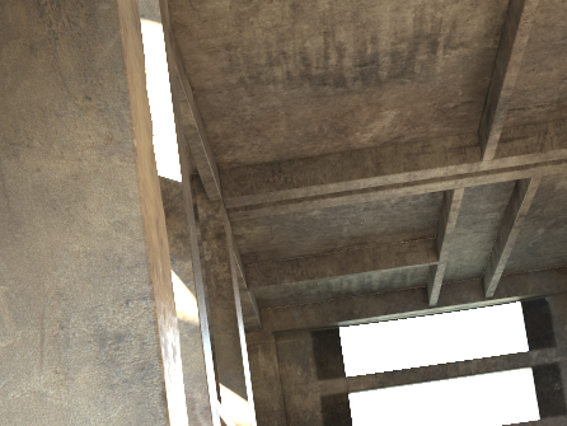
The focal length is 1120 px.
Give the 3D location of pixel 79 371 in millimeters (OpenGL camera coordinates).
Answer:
(-824, -630, -4499)

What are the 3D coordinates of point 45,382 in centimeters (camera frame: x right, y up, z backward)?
(-96, -67, -449)

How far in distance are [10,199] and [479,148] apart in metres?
15.8

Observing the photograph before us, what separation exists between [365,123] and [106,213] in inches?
576

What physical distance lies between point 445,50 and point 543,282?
12679 millimetres

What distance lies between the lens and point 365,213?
23.0 meters

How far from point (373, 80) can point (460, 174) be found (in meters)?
3.53

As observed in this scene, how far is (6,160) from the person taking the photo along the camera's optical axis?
483 cm

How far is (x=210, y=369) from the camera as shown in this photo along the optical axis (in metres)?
11.9

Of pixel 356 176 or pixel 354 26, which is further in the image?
pixel 356 176

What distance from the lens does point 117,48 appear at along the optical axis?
195 inches

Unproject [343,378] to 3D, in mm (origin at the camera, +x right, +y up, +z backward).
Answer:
(1530, -4129, -28268)

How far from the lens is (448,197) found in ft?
72.2

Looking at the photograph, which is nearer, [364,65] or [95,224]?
[95,224]

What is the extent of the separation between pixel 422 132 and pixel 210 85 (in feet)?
14.1

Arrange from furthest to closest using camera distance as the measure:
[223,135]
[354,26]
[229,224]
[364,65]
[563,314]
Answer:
[563,314], [229,224], [223,135], [364,65], [354,26]

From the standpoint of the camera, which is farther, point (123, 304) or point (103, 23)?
point (103, 23)

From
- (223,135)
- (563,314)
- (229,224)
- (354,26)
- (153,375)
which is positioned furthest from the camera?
(563,314)

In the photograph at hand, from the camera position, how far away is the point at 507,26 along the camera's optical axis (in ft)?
53.6

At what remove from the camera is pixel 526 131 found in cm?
1996

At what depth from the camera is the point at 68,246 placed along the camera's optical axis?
4.69m

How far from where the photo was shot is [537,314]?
28.5m

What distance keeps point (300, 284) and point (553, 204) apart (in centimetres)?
636
